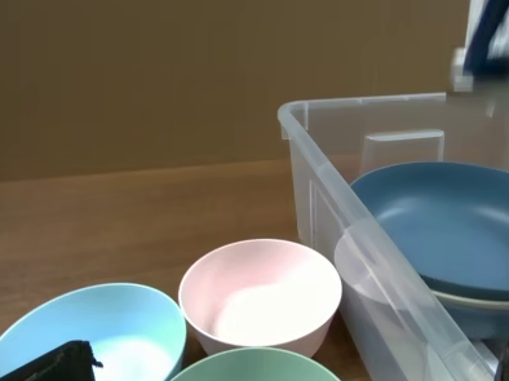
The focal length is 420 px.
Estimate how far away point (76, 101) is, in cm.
52.8
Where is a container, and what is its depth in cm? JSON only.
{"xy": [350, 136], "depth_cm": 43.2}
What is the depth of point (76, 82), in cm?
51.7
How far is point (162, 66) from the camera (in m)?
0.529
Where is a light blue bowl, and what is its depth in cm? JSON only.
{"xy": [120, 315], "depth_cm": 31.3}
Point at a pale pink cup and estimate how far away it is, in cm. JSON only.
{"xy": [261, 289], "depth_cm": 36.0}
